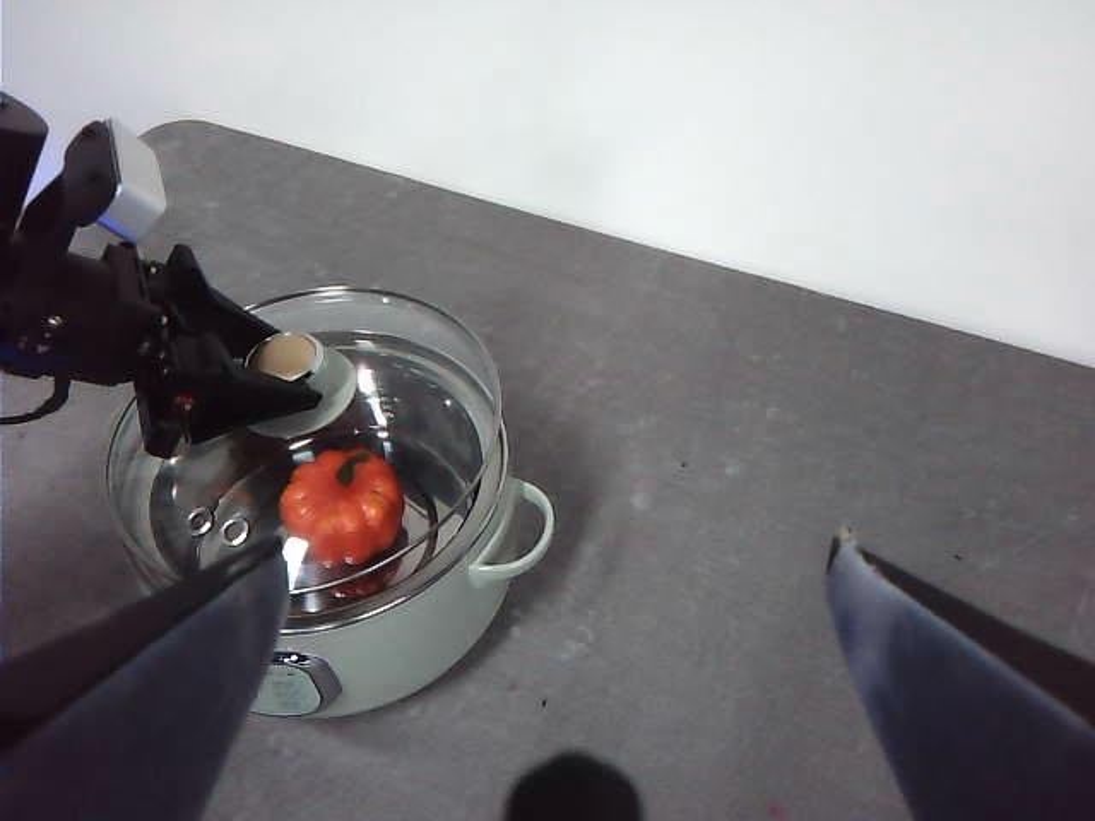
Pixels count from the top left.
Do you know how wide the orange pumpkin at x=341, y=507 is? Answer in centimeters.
7.4 centimeters
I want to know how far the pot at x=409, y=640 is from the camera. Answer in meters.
0.453 meters
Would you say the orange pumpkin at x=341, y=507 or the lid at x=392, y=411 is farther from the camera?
The lid
